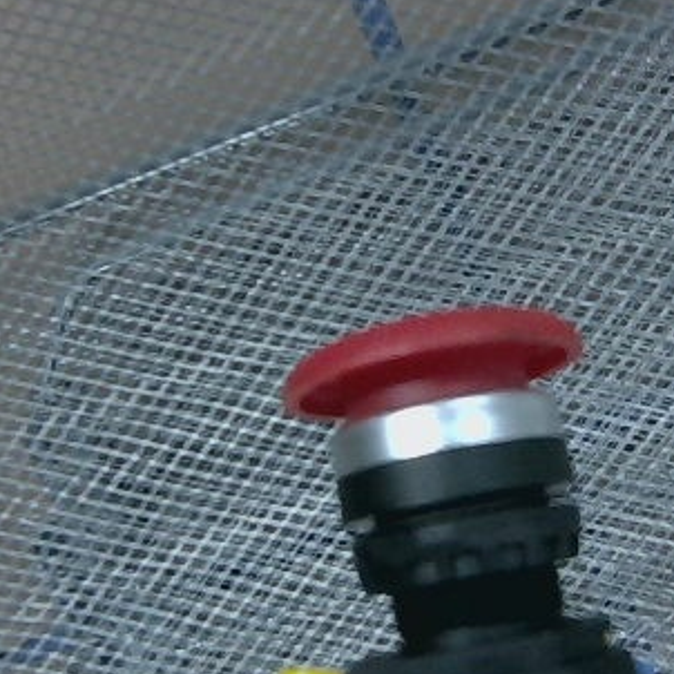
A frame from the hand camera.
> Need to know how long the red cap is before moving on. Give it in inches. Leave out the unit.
1.5
